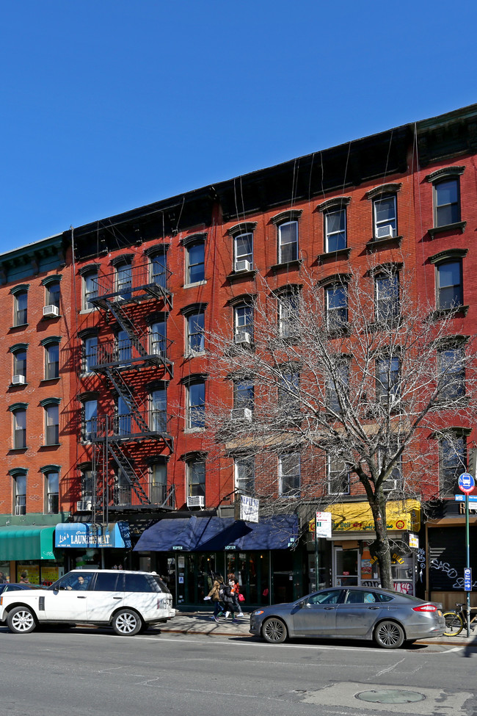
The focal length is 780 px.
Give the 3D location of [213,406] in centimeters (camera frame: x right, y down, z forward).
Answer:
(-89, 171, 2755)

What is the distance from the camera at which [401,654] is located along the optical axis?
15.6m

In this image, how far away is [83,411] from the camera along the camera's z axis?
107 feet

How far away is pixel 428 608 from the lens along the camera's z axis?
16.5 meters

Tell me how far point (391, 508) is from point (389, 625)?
789cm

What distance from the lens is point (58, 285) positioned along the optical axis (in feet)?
115

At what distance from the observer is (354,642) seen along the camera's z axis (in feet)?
58.3

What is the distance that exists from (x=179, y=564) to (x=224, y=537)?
10.3 ft

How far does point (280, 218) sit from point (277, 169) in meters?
1.79

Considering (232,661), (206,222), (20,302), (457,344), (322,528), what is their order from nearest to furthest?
(232,661)
(322,528)
(457,344)
(206,222)
(20,302)

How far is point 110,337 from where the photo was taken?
32438 mm

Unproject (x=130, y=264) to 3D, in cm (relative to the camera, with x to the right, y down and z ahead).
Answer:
(-454, -394, 3278)

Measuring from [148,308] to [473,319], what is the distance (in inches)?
513

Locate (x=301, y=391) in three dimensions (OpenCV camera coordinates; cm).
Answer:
(163, 86, 2031)

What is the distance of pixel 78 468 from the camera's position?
3222 centimetres

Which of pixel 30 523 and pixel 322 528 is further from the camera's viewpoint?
pixel 30 523

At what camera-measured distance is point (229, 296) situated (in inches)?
1163

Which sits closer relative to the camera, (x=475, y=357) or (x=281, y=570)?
(x=475, y=357)

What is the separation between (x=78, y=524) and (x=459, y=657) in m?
18.4

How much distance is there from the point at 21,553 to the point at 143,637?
42.4 ft

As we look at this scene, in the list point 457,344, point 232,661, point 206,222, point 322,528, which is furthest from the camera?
point 206,222

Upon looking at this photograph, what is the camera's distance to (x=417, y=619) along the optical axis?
16406 millimetres

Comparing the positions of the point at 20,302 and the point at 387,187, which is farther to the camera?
the point at 20,302
